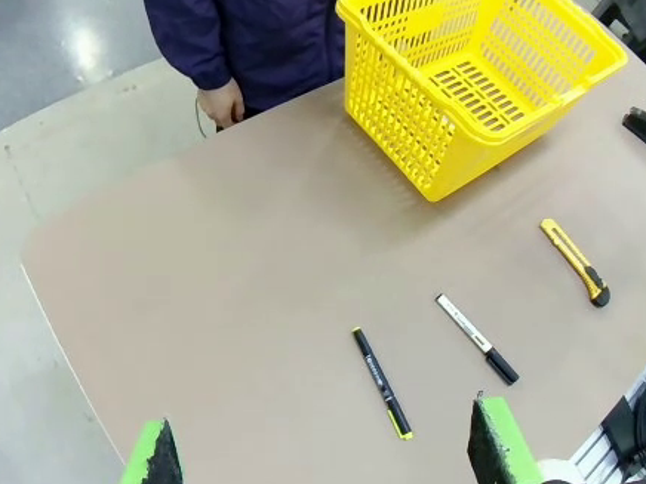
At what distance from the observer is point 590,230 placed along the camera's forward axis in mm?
724

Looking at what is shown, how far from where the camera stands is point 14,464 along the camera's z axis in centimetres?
118.3

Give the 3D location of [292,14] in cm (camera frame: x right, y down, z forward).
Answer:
(-4.2, -34.6, 76.4)

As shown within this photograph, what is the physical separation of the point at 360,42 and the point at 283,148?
0.589ft

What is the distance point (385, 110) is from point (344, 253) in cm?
18.0

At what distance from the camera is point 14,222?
1512mm

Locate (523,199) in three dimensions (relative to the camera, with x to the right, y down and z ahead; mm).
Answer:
(286, -62, 726)

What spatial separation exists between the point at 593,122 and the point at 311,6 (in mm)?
513

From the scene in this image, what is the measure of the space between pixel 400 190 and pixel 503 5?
1.171ft

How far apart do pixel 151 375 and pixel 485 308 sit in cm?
39.7

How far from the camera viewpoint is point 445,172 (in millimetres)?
612

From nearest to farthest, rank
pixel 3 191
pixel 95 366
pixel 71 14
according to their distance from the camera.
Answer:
1. pixel 95 366
2. pixel 3 191
3. pixel 71 14

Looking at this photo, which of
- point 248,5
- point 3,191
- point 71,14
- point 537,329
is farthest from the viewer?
point 71,14

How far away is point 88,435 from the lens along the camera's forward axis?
126.6 cm

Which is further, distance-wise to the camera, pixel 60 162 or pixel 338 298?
pixel 60 162

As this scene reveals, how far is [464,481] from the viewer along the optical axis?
531 mm

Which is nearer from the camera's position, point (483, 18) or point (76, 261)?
point (76, 261)

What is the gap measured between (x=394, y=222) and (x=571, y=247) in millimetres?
257

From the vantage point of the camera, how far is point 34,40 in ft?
6.241

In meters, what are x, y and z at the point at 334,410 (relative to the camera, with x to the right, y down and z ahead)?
(0.013, 0.178, 0.548)

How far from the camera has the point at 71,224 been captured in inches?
23.46

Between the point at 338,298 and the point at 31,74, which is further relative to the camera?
the point at 31,74

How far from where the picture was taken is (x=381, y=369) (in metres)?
0.578
